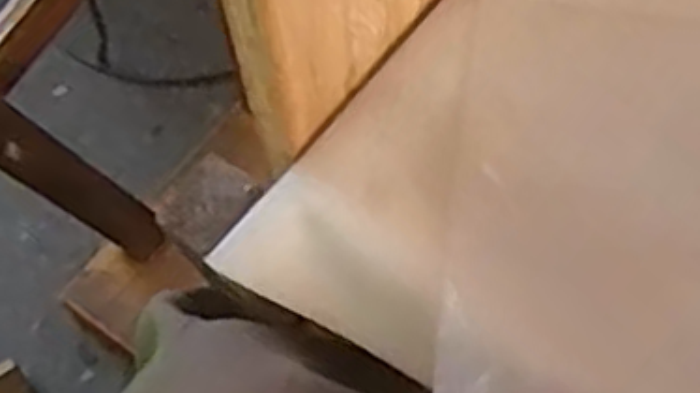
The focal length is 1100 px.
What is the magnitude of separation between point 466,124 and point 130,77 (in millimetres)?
649

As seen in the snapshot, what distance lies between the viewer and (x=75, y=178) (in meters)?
0.792

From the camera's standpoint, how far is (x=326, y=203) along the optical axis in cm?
41.2

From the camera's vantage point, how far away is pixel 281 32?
1.230 ft

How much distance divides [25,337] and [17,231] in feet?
0.310

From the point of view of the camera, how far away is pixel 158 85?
103.0 centimetres

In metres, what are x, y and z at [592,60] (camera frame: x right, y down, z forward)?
(0.098, -0.055, 0.443)

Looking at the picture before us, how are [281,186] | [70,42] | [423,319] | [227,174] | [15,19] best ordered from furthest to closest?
[70,42] → [15,19] → [227,174] → [281,186] → [423,319]

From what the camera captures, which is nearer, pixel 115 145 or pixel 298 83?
pixel 298 83

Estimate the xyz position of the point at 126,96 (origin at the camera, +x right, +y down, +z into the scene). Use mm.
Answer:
(-206, -92, 1027)

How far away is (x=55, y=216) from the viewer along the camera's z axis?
3.141 ft

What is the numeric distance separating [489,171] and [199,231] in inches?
5.30

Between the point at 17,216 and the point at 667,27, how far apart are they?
658 mm

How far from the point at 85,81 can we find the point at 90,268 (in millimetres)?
206

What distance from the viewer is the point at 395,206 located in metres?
0.408

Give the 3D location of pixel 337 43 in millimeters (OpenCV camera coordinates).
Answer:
(-5, -58, 416)

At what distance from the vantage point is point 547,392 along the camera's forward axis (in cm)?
37.4

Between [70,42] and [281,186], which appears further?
[70,42]

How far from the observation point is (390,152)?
41.9cm

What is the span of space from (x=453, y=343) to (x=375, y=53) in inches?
5.17

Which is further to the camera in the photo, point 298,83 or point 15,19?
point 15,19

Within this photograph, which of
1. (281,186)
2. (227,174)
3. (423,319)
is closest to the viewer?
(423,319)

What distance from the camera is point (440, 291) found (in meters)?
0.393
